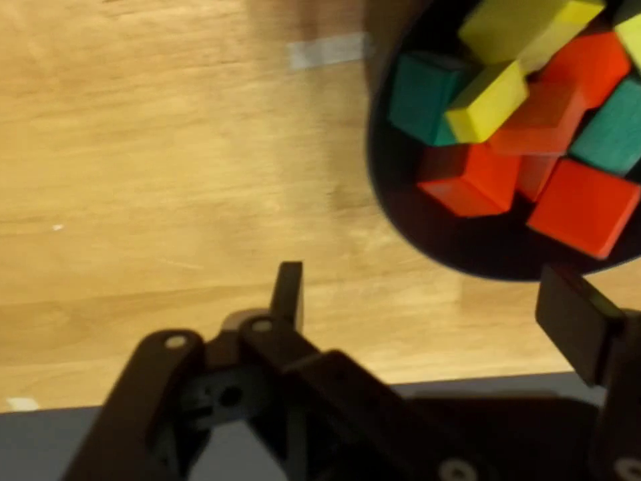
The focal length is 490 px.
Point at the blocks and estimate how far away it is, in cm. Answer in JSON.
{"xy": [584, 207], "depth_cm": 23.4}
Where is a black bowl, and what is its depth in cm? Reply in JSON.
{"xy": [484, 250], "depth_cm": 24.7}
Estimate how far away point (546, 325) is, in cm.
15.9
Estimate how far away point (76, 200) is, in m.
0.29
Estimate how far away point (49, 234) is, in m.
0.31
